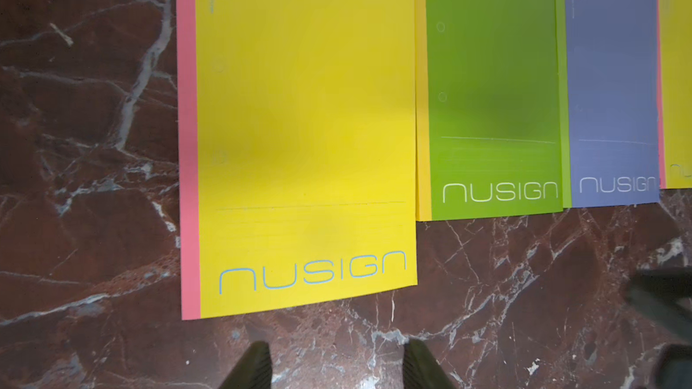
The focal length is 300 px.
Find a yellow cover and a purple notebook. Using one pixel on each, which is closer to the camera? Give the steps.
Yellow cover: pixel (305, 28), depth ≈ 18.3 cm
Purple notebook: pixel (608, 41), depth ≈ 27.9 cm
Compare the depths: 18.3 < 27.9
Answer: yellow cover
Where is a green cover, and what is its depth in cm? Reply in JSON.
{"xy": [496, 168], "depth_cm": 22.7}
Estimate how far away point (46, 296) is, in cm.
14.3
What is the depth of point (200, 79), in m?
0.163
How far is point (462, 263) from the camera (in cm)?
22.8
